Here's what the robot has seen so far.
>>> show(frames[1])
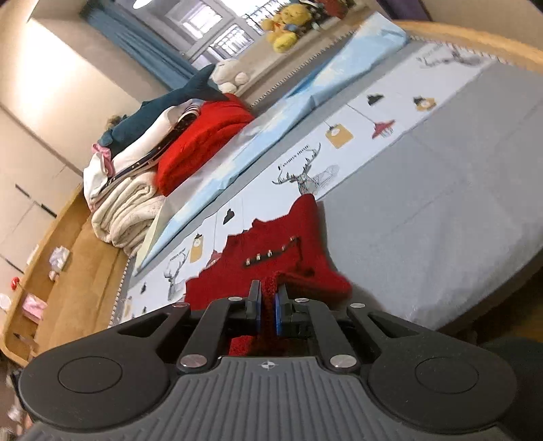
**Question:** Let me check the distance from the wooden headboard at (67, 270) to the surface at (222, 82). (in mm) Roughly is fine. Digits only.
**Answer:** 1494

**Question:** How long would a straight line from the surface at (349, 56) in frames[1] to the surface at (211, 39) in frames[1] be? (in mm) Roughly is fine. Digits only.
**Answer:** 1648

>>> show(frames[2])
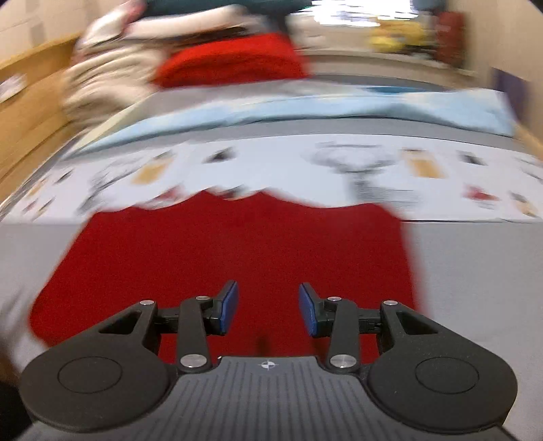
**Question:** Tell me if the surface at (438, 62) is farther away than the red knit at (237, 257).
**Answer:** yes

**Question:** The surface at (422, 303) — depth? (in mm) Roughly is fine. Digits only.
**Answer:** 257

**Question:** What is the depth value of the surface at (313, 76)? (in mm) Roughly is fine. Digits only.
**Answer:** 1087

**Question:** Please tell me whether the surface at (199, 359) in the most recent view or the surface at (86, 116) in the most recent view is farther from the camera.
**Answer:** surface at (86, 116) in the most recent view

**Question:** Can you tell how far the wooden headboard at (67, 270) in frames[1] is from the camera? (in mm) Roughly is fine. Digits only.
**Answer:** 1121

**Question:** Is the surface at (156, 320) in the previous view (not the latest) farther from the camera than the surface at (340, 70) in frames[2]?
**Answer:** no

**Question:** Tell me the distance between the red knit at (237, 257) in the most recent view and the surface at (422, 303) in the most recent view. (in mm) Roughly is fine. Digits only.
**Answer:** 244

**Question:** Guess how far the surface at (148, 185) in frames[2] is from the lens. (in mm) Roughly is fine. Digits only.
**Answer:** 512

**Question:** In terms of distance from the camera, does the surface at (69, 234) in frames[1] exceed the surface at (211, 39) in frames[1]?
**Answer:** no

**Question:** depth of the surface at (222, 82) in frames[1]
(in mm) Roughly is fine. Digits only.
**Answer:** 1393

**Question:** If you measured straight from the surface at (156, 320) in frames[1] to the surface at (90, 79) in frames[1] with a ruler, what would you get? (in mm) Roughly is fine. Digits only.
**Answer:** 1906

